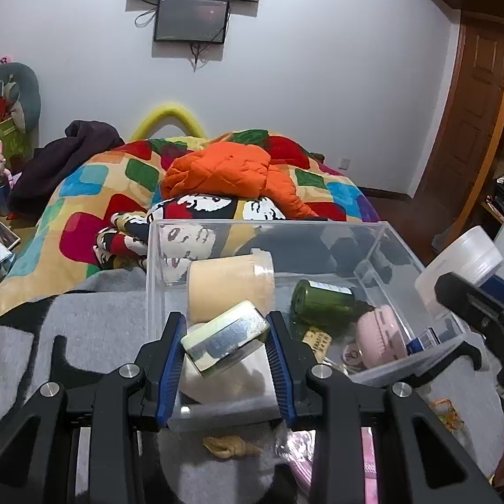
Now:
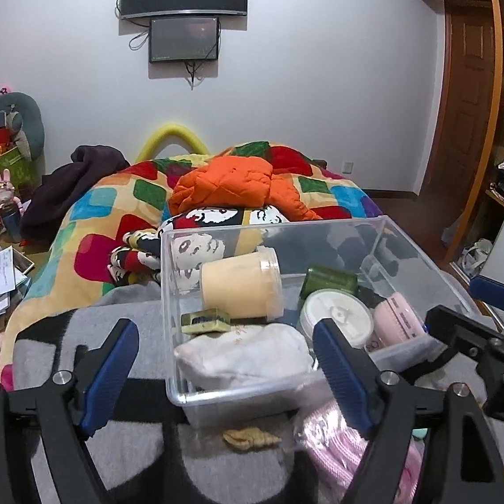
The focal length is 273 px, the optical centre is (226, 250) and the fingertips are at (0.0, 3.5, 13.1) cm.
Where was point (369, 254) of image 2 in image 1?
[364, 259]
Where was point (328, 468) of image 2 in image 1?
[308, 481]
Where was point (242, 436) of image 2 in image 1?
[223, 444]
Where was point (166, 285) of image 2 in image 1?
[152, 275]
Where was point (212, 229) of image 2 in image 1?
[203, 221]
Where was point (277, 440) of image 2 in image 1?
[259, 451]
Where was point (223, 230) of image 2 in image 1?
[215, 223]
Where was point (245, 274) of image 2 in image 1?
[237, 279]
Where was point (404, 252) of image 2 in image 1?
[399, 258]
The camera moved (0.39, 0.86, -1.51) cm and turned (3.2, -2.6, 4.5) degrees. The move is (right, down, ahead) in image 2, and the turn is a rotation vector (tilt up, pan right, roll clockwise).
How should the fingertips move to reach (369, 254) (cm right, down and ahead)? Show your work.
Match in image 1: (364, 259)
Lens distortion: too large to triangulate
Estimated depth ≈ 30.9 cm
Right of the camera ≈ 17.8 cm
Down from the camera ≈ 0.5 cm
Offset = (right, down, depth) − fingertips = (17.8, 0.5, 30.9) − (0.0, 3.5, 13.1) = (17.8, -3.0, 17.8) cm
Between the fingers? no
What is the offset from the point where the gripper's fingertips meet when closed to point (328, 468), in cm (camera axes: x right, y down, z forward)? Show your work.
Match in image 1: (308, 481)
Lens distortion: too large to triangulate
Estimated depth ≈ 12.5 cm
Right of the camera ≈ 6.6 cm
Down from the camera ≈ 14.1 cm
Offset = (right, down, depth) − fingertips = (6.6, 14.1, 12.5) − (0.0, 3.5, 13.1) = (6.6, 10.6, -0.6) cm
Between the fingers? no
